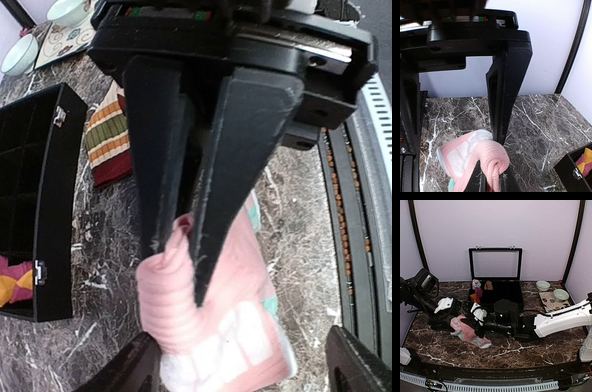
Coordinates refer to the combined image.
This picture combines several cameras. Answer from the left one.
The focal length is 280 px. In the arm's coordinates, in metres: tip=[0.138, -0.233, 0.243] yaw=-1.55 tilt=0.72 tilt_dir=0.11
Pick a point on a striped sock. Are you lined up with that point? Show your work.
Striped sock: pixel (110, 139)
Spot straight below the gripper: (248, 334)
Offset right in the image ≈ -0.214 m
Offset up in the image ≈ 0.227 m
Image right, in the arm's axes = (cos(yaw), sin(yaw)) = (cos(-1.55), sin(-1.55)) = (0.021, -1.000)
Image up, in the arm's axes = (-sin(yaw), cos(yaw)) = (1.000, 0.021)
Move = offset right × image right + offset up × image up = -0.214 × (0.021, -1.000) + 0.227 × (1.000, 0.021) = (0.223, 0.219) m
Target = tip + move = (0.138, -0.233) + (0.223, 0.219) = (0.361, -0.014) m
Distance to move = √(0.223² + 0.219²) = 0.313 m
Lined up (within 0.02 m)? 0.313 ≥ 0.02, so no
